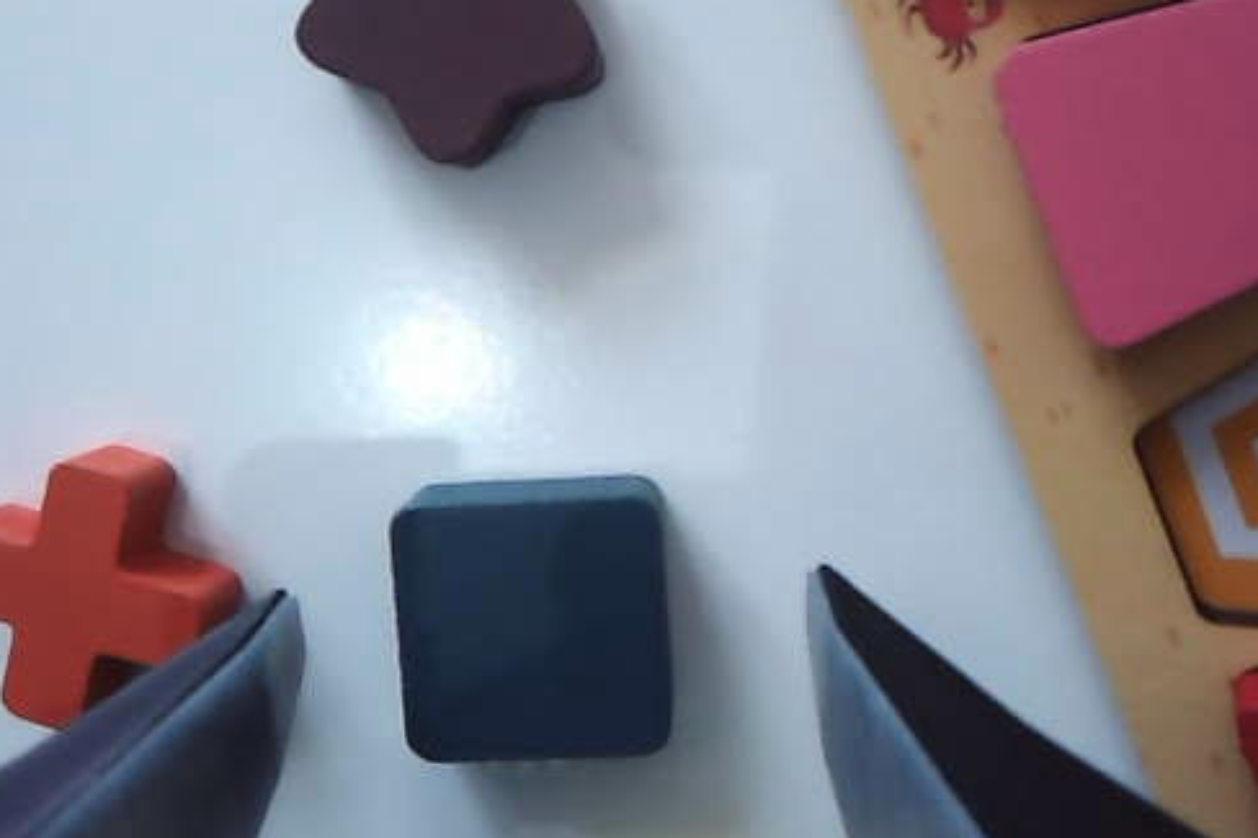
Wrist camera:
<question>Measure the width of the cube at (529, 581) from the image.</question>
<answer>Approximately 3 cm</answer>
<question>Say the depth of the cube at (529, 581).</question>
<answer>Approximately 14 cm</answer>
